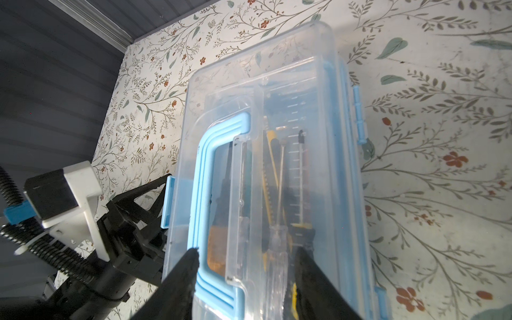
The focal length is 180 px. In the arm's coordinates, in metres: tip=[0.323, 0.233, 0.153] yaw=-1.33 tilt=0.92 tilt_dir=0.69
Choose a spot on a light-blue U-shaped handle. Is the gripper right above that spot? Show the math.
Light-blue U-shaped handle: at (223, 297)
Spot straight below the gripper: (304, 237)
Error right in the picture ≈ -0.029 m
Error up in the picture ≈ -0.027 m
Picture right, in the arm's axes = (cos(yaw), sin(yaw)) = (cos(-1.33), sin(-1.33)) = (0.238, -0.971)
Picture up, in the arm's axes = (-sin(yaw), cos(yaw)) = (0.971, 0.238)
Move = error right × picture right + error up × picture up = -0.029 × (0.238, -0.971) + (-0.027) × (0.971, 0.238) = (-0.033, 0.022) m
New position = tip + move = (0.323, 0.233) + (-0.033, 0.022) = (0.290, 0.255) m
Length of the move = √((-0.033)² + 0.022²) = 0.040 m
Lined up (within 0.02 m)? 0.040 ≥ 0.02, so no
